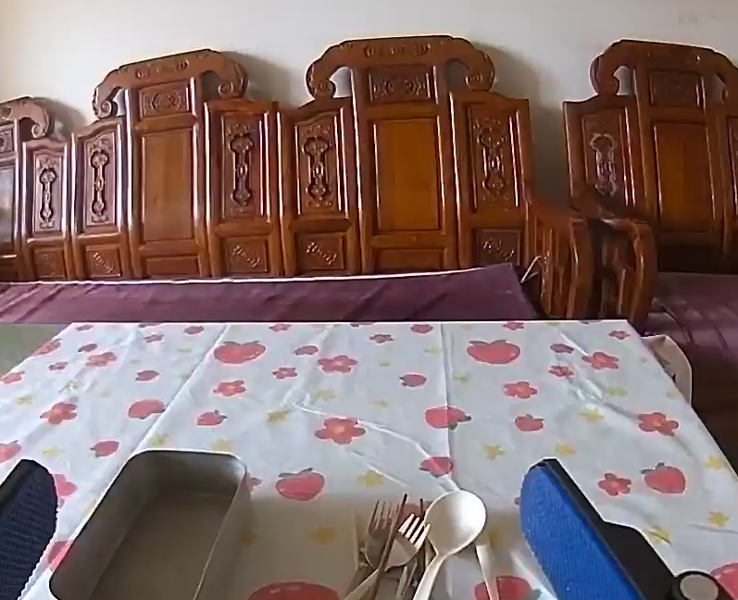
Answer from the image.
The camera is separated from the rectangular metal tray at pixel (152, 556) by 449 mm.
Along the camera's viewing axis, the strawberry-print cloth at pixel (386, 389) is 735 mm out.
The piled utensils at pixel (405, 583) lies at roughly 424 mm from the camera.
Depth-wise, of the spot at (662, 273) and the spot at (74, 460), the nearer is the spot at (74, 460).
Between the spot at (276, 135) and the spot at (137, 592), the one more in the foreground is the spot at (137, 592).
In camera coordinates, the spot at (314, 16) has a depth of 1496 mm.
